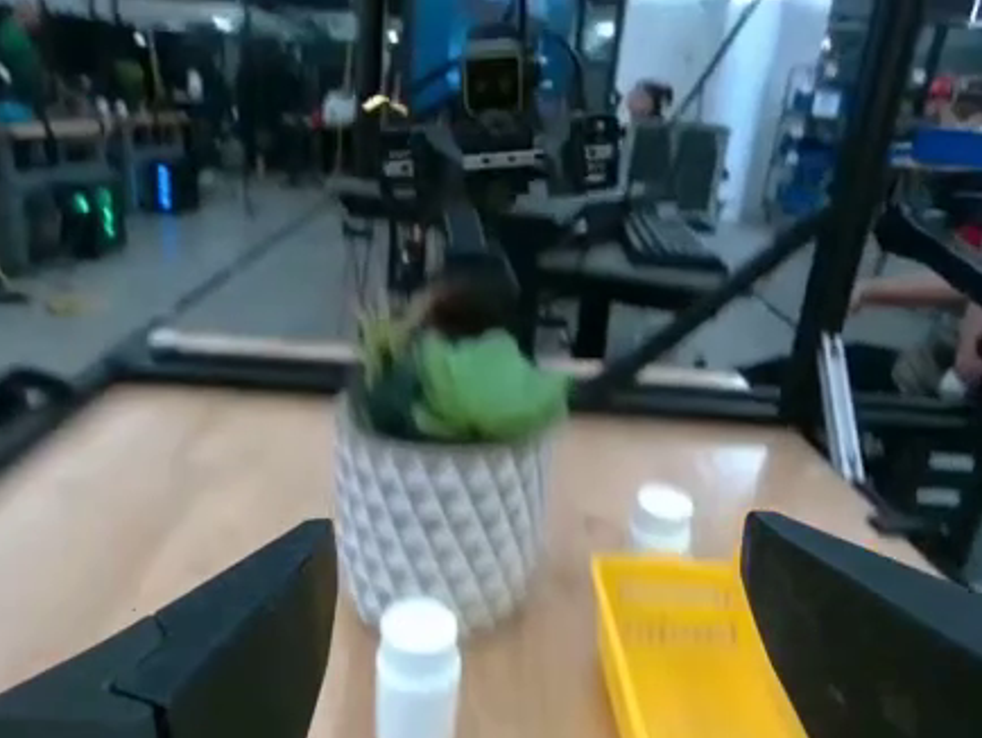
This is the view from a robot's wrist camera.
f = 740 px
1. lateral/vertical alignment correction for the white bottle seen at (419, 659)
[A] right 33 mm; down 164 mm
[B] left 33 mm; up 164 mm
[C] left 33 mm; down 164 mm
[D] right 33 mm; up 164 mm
C
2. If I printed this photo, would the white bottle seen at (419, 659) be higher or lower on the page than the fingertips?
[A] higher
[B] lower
B
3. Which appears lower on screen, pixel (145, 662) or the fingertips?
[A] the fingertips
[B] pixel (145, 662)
B
